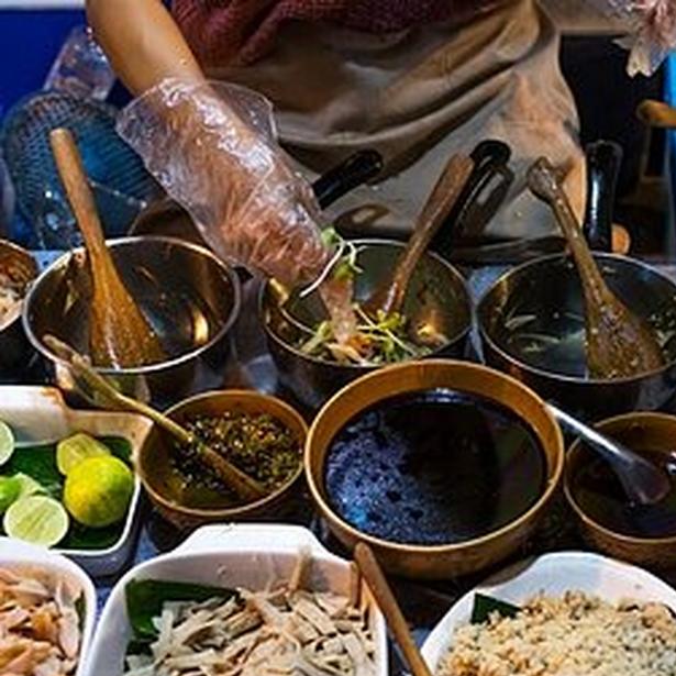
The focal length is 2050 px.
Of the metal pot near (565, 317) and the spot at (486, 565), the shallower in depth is the spot at (486, 565).
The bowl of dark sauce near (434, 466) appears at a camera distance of 5.0ft.
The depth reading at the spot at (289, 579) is 4.9ft.
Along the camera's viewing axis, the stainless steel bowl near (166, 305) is 5.7ft out.
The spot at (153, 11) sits 5.4ft from the camera.
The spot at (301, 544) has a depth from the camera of 4.8ft.
